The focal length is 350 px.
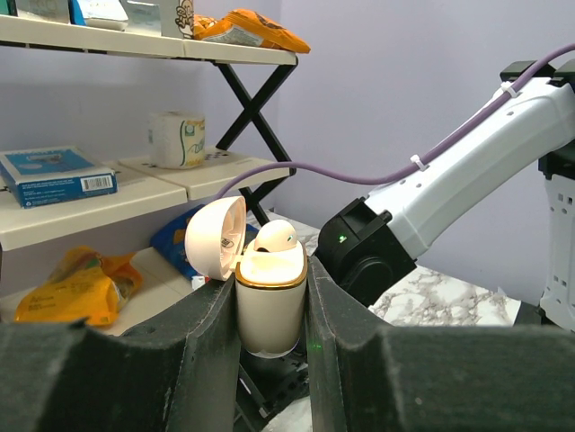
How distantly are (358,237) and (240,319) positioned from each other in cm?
20.0

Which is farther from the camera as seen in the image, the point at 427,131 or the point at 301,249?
the point at 427,131

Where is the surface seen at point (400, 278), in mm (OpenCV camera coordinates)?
(96, 50, 305)

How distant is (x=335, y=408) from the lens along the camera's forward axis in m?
0.06

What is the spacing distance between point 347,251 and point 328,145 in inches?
27.81

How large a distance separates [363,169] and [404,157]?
113 mm

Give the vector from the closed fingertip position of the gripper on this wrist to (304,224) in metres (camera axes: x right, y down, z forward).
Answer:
(0.047, -0.007, 0.864)

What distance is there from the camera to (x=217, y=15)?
2.674ft

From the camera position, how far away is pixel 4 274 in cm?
59.4

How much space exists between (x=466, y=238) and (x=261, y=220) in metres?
0.47

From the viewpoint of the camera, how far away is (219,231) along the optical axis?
0.11 metres

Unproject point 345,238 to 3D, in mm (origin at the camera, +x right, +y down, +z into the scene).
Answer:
(48, 15, 305)

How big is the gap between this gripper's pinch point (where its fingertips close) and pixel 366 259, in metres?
0.15

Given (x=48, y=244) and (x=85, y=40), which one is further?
(x=48, y=244)

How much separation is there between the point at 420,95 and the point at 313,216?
1.460 ft

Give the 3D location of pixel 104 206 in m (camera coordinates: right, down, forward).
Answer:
(-0.236, -0.017, 0.444)

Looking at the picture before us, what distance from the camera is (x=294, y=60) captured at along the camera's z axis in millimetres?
621

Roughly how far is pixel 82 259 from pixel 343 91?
2.266ft

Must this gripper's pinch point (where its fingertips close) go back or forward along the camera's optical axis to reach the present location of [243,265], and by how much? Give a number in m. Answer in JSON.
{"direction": "back", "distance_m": 0.035}

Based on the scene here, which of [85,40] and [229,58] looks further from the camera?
[229,58]

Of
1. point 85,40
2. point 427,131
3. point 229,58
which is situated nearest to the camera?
point 85,40

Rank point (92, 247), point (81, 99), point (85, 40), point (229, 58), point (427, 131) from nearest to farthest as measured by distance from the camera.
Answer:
point (85, 40)
point (229, 58)
point (81, 99)
point (92, 247)
point (427, 131)

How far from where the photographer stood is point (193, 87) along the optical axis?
0.81 metres

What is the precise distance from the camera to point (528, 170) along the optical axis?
68.2 cm

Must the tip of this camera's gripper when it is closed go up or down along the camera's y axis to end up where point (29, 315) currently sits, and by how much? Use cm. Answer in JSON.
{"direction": "down", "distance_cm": 11.3}

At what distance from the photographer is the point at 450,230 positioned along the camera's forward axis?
31.75 inches

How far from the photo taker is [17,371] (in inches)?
1.23
